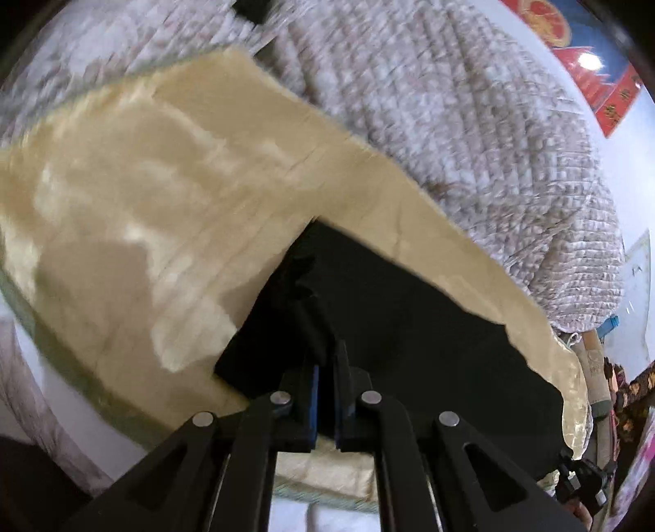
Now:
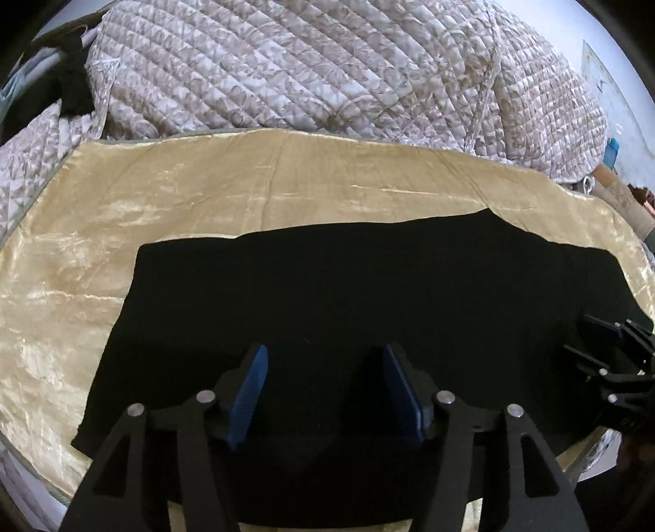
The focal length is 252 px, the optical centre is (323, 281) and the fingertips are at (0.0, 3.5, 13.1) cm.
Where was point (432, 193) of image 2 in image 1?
[479, 294]
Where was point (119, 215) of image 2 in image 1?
[270, 157]
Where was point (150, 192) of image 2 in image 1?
[300, 155]
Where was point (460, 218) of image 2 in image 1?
[488, 323]
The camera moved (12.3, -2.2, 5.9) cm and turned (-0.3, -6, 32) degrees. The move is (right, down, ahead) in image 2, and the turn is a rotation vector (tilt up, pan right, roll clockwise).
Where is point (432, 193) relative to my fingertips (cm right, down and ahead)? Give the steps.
Same point in image 1: (479, 294)
Lens distortion: too large to triangulate
Estimated depth: about 25.3 cm
Right of the camera: about 12.2 cm
Down from the camera: about -9.8 cm
From the fingertips = (right, down, depth) - fingertips = (12.2, -9.8, 25.3) - (0.0, 3.5, 13.1) = (12.2, -13.3, 12.2) cm
Between the fingers? no
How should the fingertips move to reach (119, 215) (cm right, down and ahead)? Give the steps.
Same point in image 1: (270, 157)
Lens distortion: too large to triangulate
Estimated depth: about 19.8 cm
Right of the camera: about -21.9 cm
Down from the camera: about -7.0 cm
From the fingertips = (right, down, depth) - fingertips = (-21.9, -7.0, 19.8) - (0.0, 3.5, 13.1) = (-21.9, -10.5, 6.7) cm
Between the fingers? no
